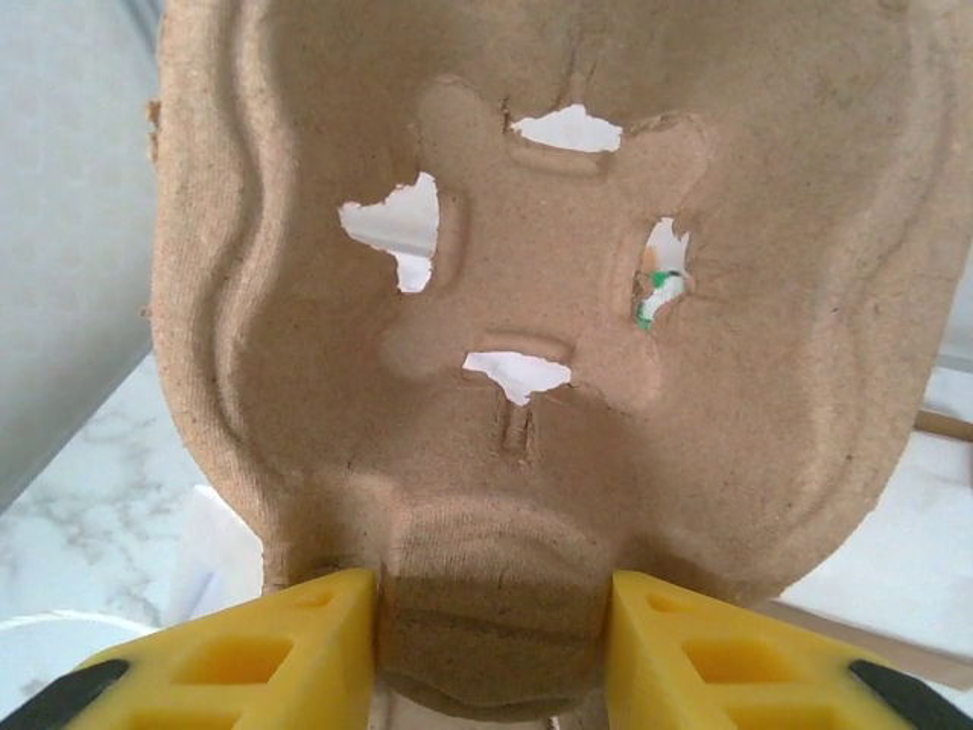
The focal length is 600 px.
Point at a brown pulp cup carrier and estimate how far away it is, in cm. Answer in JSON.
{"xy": [718, 444], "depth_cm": 9.1}
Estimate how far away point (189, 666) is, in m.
0.065
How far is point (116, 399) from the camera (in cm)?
70.0
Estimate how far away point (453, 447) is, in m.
0.092
